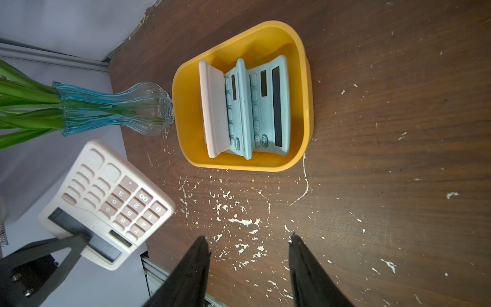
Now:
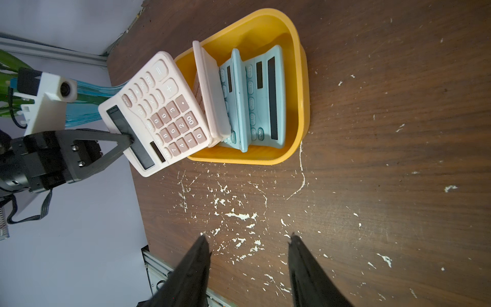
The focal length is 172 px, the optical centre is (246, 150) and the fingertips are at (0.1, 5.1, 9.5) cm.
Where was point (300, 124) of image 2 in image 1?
[305, 133]
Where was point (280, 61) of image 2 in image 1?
[285, 71]
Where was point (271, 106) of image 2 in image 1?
[276, 114]
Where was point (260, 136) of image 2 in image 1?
[264, 143]
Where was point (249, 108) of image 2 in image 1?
[253, 116]
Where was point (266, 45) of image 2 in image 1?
[270, 54]
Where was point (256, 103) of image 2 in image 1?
[260, 111]
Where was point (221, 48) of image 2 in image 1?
[226, 57]
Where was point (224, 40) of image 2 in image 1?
[229, 50]
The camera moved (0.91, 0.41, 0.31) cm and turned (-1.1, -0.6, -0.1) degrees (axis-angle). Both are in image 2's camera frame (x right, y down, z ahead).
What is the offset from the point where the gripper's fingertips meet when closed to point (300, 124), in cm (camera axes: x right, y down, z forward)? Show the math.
Same point in image 1: (305, 133)
Lens distortion: small
Without the rotation = (305, 133) rotated by (1.1, 0.6, 0.1) degrees = (307, 130)
Disparity in x = 307 − 300 = 7 px, too small to triangulate
Estimated depth ≈ 17.8 cm
Right of the camera ≈ 5.6 cm
Down from the camera ≈ -2.5 cm
From the fingertips = (right, down, depth) − fingertips = (5.6, -2.5, 17.8) − (0.1, 5.1, 9.5) = (5.5, -7.6, 8.3) cm
Is that point where the fingertips would close? no
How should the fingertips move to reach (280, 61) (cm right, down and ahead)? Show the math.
Same point in image 1: (285, 71)
Lens distortion: small
Without the rotation = (285, 71) rotated by (1.1, 0.6, 0.1) degrees = (287, 67)
Disparity in x = 287 − 280 = 7 px, too small to triangulate
Estimated depth ≈ 19.8 cm
Right of the camera ≈ 4.0 cm
Down from the camera ≈ -9.4 cm
From the fingertips = (right, down, depth) − fingertips = (4.0, -9.4, 19.8) − (0.1, 5.1, 9.5) = (3.9, -14.5, 10.3) cm
Is that point where the fingertips would close? no
